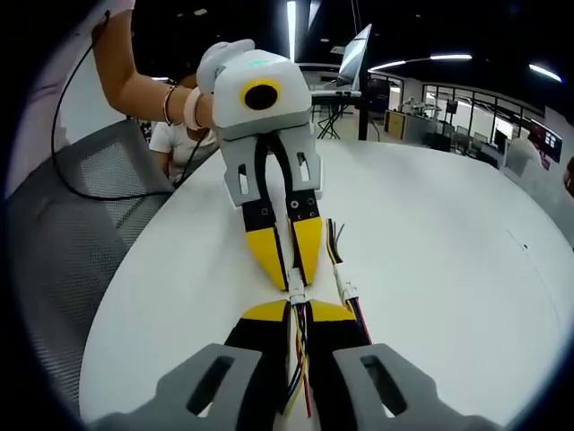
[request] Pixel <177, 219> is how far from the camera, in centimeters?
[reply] 22.1 cm
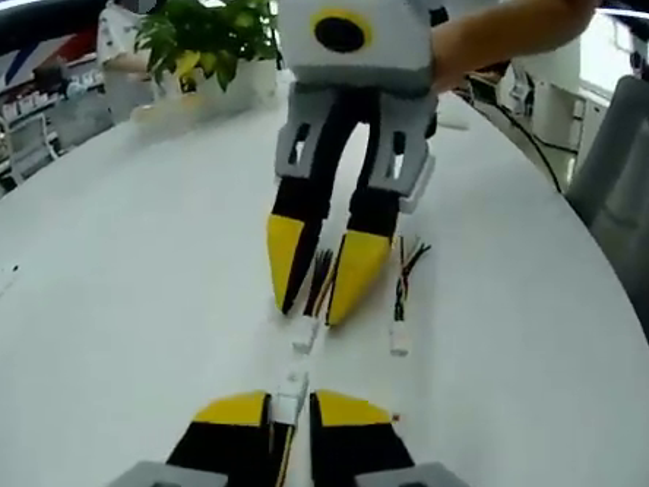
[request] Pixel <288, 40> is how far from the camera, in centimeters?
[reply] 13.2 cm
